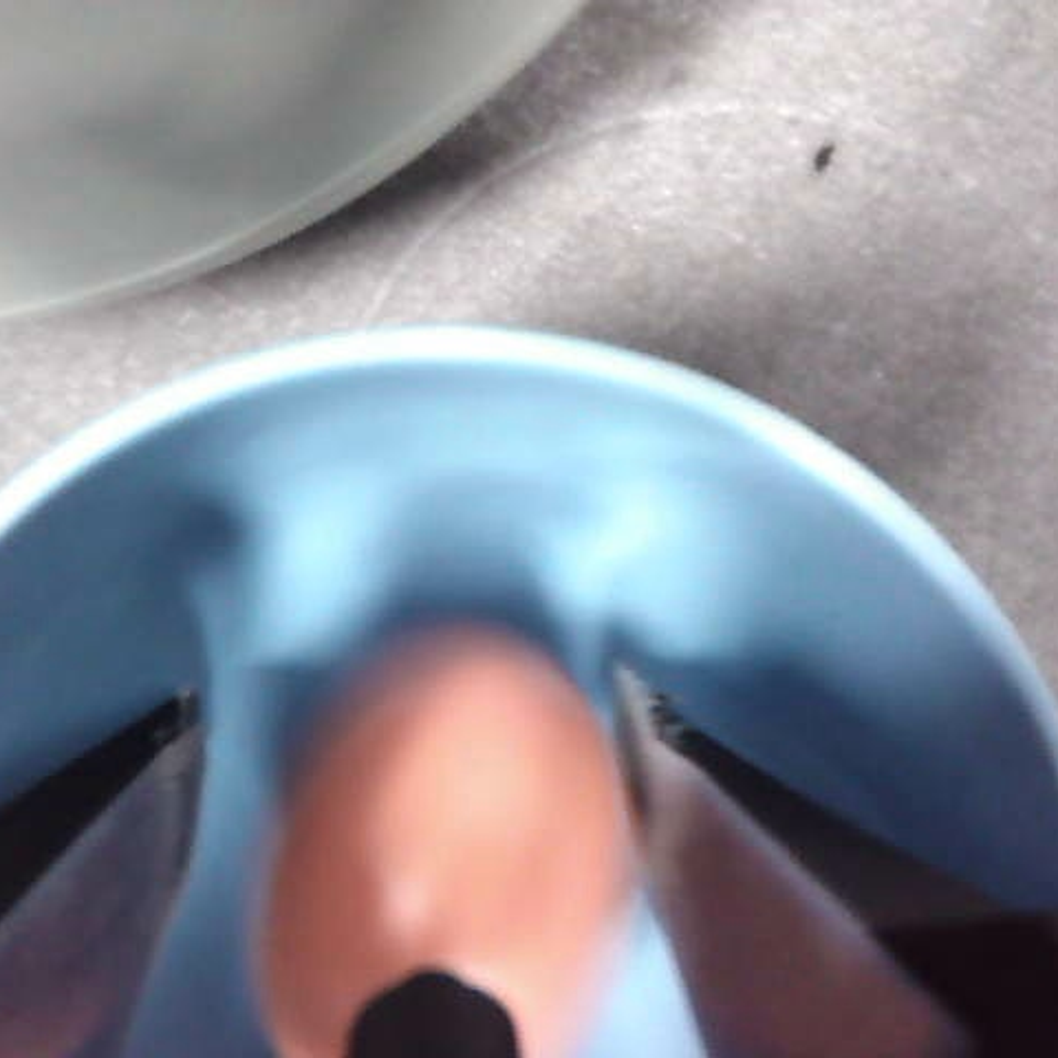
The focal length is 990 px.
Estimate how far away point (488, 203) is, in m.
0.153
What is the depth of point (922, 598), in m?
0.090
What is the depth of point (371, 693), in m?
0.123
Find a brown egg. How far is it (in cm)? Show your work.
Location: (457, 836)
Endpoints: (281, 841), (629, 841)
Size in the image = 629 - 281 = 348 px
True size: about 4.2 cm
Distance from the camera = focal length * true size / size in the image = 990 * 4.2 / 348 = 11.9 cm
